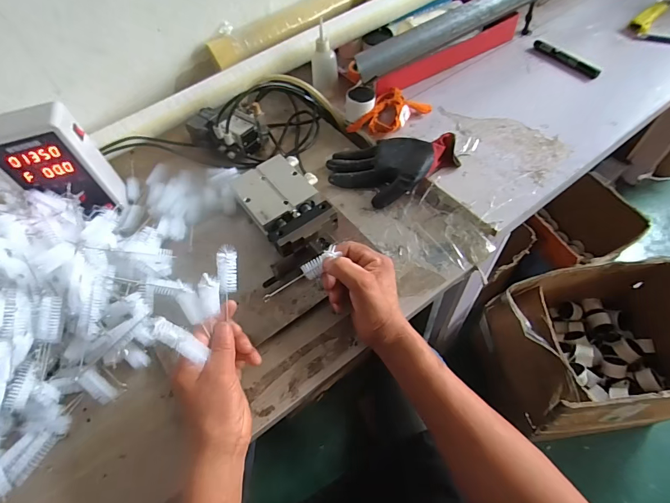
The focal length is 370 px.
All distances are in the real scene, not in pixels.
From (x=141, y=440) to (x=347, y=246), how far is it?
324 millimetres

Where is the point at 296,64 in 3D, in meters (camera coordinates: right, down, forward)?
(-0.074, -0.360, 0.720)

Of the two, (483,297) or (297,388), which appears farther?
(483,297)

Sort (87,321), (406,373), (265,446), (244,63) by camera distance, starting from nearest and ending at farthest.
(406,373), (87,321), (244,63), (265,446)

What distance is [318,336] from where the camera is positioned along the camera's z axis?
47.6 centimetres

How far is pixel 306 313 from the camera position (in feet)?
1.614

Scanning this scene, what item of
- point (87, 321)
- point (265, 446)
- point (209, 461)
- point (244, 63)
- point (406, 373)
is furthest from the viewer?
point (265, 446)

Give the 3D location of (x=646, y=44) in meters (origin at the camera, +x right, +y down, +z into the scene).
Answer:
(0.637, -0.423, 0.761)

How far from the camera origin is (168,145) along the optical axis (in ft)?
2.294

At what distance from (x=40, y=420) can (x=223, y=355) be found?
0.241 m

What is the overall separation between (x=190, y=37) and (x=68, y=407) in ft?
2.086

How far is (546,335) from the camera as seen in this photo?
0.832 metres

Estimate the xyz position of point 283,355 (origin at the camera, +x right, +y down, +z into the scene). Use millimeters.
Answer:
(-65, 130, 465)

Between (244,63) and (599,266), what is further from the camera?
(599,266)

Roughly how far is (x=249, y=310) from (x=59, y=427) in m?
0.246

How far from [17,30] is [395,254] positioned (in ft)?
2.106

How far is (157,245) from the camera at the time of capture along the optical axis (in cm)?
53.8

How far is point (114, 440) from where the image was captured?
1.390 feet

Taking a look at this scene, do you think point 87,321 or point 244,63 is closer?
point 87,321

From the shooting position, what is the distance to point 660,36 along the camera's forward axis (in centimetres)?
75.3

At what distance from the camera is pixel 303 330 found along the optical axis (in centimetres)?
48.3

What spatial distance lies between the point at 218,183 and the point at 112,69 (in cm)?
30.1

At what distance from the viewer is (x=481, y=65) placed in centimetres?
75.7
